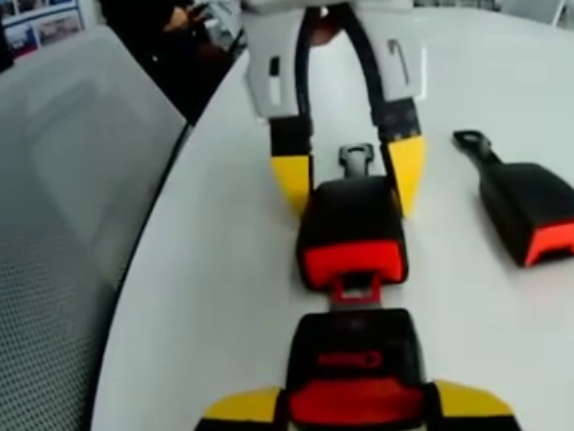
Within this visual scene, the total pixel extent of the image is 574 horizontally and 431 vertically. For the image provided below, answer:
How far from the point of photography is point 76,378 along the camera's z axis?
16.0 centimetres

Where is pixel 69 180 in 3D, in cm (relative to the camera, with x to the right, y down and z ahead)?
(-17.5, -3.0, 23.0)

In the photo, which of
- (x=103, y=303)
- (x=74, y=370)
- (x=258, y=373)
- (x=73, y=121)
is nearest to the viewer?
(x=258, y=373)

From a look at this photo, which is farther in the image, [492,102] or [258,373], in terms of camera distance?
[492,102]

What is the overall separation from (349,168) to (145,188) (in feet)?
0.661

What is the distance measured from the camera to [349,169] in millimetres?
240

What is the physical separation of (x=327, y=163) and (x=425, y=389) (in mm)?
198

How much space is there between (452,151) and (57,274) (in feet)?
0.990

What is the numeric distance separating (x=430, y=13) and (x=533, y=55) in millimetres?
752

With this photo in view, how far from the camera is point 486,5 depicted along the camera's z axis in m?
4.108

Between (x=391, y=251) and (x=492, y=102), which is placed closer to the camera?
(x=391, y=251)

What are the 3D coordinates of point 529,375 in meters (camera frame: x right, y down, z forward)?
(0.096, 0.065, 0.101)

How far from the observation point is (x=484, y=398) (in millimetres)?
77

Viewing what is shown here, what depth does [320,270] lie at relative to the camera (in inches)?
6.07

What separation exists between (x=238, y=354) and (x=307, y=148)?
0.110m

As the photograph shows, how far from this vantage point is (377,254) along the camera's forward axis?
144 mm

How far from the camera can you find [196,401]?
13.4 centimetres

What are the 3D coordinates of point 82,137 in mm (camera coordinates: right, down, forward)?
(-185, -71, 259)

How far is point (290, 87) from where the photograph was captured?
0.171 metres

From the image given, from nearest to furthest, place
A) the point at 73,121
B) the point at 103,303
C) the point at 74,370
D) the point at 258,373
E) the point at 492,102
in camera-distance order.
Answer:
the point at 258,373, the point at 74,370, the point at 103,303, the point at 73,121, the point at 492,102

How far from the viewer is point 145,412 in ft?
0.440

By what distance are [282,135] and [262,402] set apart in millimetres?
133

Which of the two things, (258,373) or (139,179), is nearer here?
(258,373)
